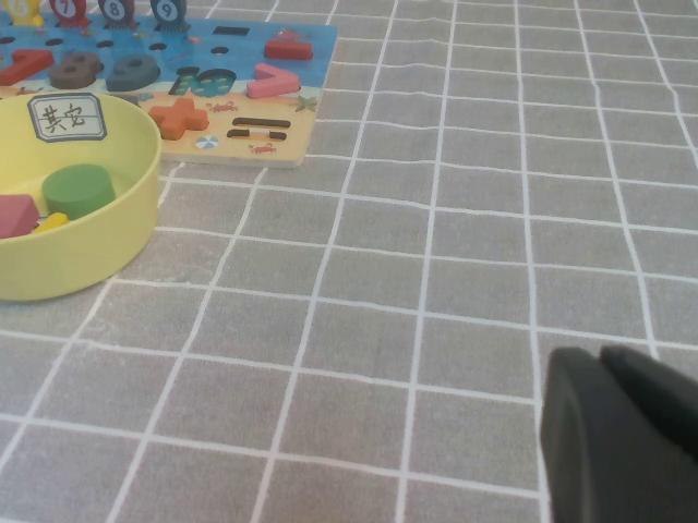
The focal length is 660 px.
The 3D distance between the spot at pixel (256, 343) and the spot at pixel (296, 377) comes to 1.1 inches.
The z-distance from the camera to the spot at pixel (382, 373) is 10.9 inches.
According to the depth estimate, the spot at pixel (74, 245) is 11.7 inches from the camera.
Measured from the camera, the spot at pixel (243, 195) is 14.7 inches away.
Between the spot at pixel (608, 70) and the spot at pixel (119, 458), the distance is 15.9 inches.
